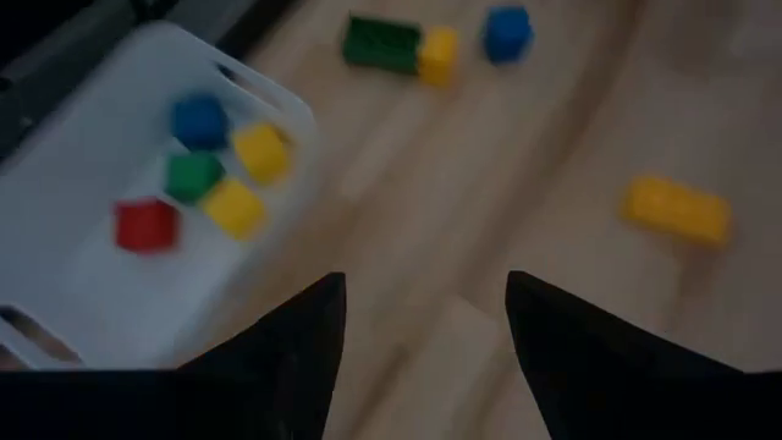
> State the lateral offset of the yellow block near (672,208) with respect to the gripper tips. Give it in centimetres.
right by 18.9
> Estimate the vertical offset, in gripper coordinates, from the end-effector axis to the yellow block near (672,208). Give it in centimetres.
down by 3.0
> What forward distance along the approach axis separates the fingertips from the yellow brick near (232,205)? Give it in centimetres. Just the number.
15.7
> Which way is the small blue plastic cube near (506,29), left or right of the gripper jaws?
right
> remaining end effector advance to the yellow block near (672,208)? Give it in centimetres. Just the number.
17.2
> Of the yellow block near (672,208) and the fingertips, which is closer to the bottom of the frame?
the fingertips
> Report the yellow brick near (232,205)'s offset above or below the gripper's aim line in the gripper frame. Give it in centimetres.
down by 2.4
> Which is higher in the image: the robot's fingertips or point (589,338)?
the robot's fingertips
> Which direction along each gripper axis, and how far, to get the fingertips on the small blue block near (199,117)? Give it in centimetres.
left by 15.0, up by 3.0, forward by 19.3
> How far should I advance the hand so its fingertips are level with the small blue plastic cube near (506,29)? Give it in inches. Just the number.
9.8
